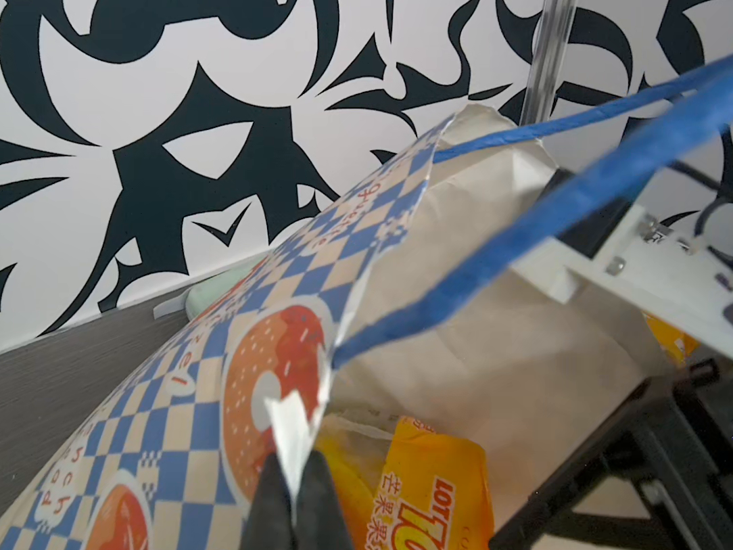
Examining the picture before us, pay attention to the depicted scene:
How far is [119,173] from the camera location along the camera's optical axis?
0.478 meters

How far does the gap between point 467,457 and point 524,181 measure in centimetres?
15.6

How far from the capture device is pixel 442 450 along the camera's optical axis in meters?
0.288

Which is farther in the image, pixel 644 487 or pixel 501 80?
pixel 501 80

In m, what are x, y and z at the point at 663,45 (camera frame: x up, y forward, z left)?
(0.307, 0.690, -0.410)

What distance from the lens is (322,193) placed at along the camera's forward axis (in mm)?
676

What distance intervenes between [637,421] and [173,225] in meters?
0.522

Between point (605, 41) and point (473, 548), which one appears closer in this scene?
point (473, 548)

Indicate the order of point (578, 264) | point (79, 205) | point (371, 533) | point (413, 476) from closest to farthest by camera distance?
1. point (578, 264)
2. point (371, 533)
3. point (413, 476)
4. point (79, 205)

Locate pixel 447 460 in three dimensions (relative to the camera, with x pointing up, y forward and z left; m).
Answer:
(-0.097, 0.285, -0.043)

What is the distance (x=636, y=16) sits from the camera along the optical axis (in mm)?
700

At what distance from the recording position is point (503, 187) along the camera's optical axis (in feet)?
0.701

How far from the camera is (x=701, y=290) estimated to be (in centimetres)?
17.7

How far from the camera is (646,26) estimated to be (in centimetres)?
69.7

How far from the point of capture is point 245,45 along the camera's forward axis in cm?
49.8

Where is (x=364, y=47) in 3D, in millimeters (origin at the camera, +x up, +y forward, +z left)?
(292, 601, 4)

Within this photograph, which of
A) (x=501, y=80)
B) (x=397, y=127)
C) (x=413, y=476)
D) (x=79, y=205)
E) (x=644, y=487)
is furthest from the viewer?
(x=501, y=80)

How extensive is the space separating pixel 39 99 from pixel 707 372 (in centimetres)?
52.5

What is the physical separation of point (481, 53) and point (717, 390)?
2.294 feet

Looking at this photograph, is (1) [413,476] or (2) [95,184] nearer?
(1) [413,476]

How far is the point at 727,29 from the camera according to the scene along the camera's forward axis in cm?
63.2

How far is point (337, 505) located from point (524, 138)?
177 millimetres

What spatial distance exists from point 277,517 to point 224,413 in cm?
4.4
